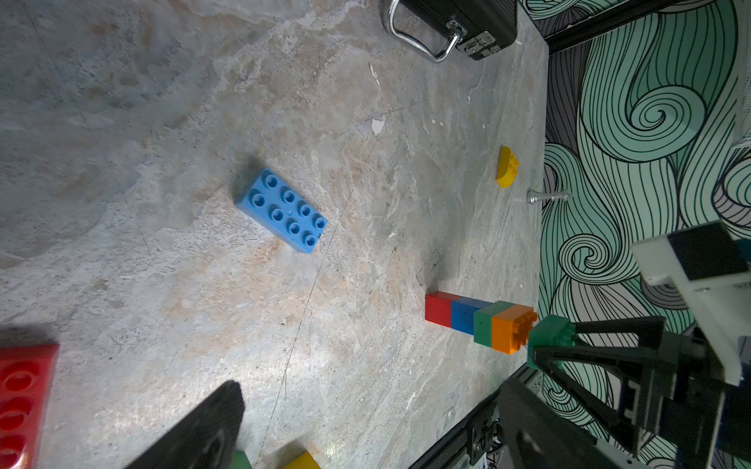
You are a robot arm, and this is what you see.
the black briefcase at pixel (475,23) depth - 0.323 meters
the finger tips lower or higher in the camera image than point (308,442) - higher
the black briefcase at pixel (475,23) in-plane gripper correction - right 0.129 meters, up 0.164 meters
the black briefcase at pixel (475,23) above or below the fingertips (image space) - above
